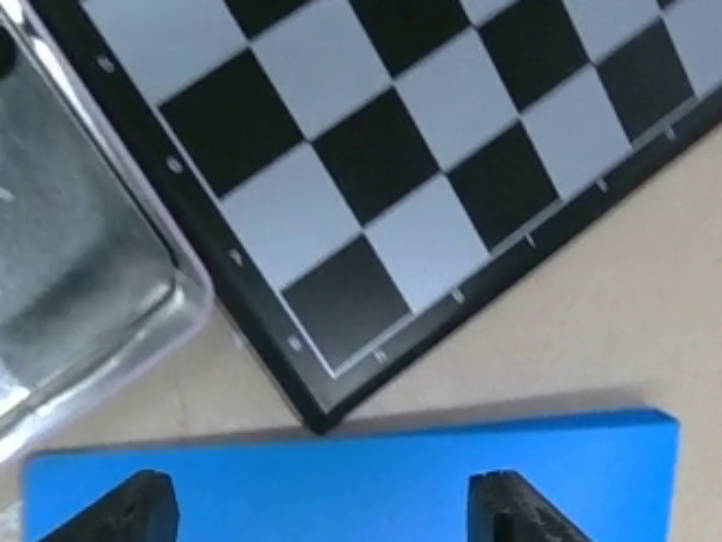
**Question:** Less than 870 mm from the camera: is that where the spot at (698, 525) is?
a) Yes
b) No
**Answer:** a)

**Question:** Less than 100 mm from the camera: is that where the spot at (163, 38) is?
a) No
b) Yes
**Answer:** a)

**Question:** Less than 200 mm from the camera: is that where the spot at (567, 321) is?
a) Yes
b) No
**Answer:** b)

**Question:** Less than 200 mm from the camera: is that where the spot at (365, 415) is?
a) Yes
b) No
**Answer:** b)

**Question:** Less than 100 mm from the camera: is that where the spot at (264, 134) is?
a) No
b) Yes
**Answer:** a)

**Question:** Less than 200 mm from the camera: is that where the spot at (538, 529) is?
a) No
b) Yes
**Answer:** b)

